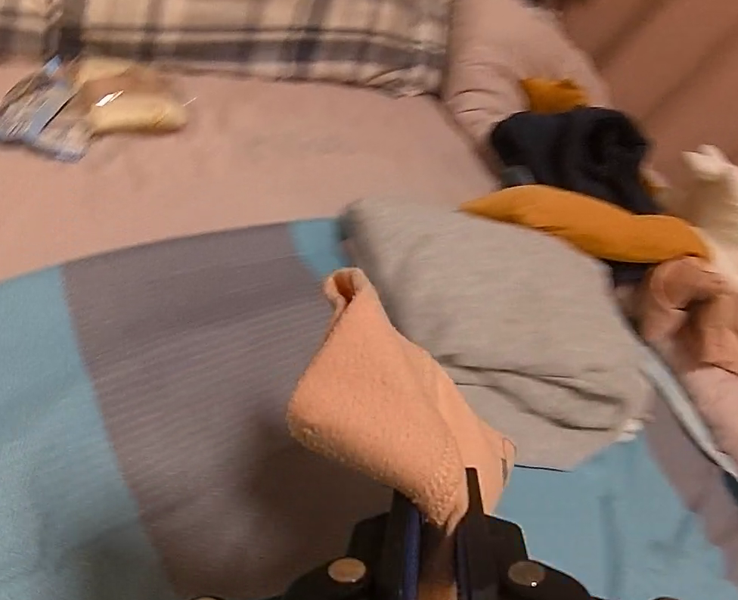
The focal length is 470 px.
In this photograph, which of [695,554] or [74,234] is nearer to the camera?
[74,234]

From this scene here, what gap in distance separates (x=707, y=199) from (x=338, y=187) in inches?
20.67

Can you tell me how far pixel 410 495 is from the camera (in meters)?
0.09

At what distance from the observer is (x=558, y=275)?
1.106 ft

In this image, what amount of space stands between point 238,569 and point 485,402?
0.18 meters

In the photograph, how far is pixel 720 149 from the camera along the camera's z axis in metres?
0.97

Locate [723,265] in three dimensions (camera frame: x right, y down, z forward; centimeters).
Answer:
(46.9, -6.5, 49.2)

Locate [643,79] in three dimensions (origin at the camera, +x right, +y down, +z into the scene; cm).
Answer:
(76.5, -68.8, 108.7)

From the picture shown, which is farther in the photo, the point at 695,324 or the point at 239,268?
the point at 695,324

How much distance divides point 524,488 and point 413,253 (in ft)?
0.58

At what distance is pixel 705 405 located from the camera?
45.4cm

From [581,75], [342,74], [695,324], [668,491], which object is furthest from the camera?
[581,75]

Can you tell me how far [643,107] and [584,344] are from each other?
1196 millimetres

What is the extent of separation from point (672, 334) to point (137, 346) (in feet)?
1.87

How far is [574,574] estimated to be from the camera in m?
0.24

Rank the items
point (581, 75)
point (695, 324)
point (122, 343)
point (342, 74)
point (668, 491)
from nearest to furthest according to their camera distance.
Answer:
point (122, 343)
point (668, 491)
point (695, 324)
point (342, 74)
point (581, 75)

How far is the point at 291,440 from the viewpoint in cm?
23.1

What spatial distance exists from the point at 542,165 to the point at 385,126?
0.673ft

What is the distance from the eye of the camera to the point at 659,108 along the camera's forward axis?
3.514 feet

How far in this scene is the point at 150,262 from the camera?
0.868 feet

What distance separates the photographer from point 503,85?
0.67 metres

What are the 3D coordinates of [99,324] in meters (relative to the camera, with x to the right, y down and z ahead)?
(-0.147, 0.008, 0.221)

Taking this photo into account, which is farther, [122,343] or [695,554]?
[695,554]
